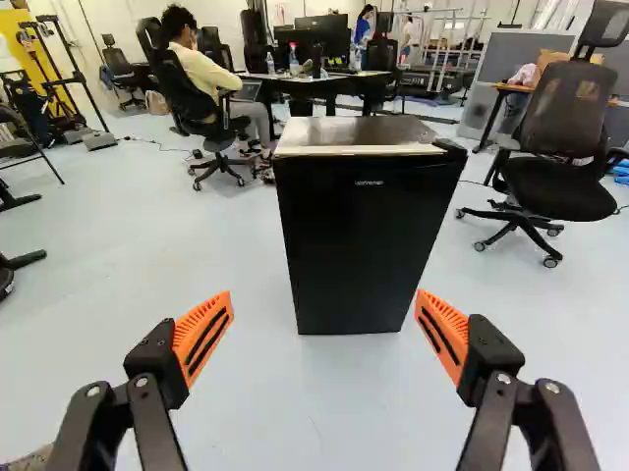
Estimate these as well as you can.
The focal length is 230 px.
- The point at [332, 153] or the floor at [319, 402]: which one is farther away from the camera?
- The more distant is the floor at [319, 402].
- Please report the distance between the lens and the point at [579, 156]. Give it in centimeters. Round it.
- Estimated at 127 cm.
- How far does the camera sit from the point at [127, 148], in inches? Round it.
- 126 in from the camera.
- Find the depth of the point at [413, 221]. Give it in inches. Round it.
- Maybe 26 in.
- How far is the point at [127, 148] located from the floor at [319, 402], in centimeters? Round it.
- About 405 cm, straight-line.
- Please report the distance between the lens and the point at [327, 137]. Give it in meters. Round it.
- Somewhere near 0.66 m.
